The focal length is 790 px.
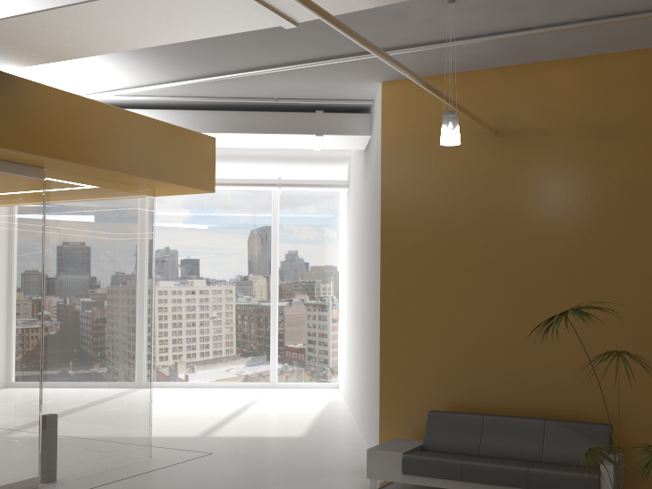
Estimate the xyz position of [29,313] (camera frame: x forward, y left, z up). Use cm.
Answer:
(803, 300, -70)

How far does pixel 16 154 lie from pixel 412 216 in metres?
4.24

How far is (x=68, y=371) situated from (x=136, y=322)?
118 cm

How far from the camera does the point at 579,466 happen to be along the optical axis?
24.8 ft

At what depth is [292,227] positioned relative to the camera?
56.8ft

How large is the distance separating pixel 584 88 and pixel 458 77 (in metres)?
1.39

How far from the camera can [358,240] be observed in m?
12.5

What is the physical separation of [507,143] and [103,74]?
15.2ft

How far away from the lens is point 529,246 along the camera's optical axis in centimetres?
844

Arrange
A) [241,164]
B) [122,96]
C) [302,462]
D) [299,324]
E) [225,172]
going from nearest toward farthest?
[302,462] → [122,96] → [241,164] → [225,172] → [299,324]

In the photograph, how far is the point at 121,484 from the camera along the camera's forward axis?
26.8 ft

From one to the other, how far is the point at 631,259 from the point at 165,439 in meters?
6.52

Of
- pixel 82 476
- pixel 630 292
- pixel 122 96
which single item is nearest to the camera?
pixel 630 292

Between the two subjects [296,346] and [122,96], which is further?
[296,346]

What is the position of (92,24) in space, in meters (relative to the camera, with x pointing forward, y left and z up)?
(6.10, 1.77, 1.67)

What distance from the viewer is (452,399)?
8731 mm

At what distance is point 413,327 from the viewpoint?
900cm

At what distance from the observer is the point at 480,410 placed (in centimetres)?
857

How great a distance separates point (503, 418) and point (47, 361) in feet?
15.6

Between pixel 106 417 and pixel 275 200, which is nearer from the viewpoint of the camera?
pixel 106 417

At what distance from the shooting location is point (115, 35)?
6.34 m

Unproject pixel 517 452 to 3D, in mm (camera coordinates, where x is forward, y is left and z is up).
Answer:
(7856, -1917, -2088)
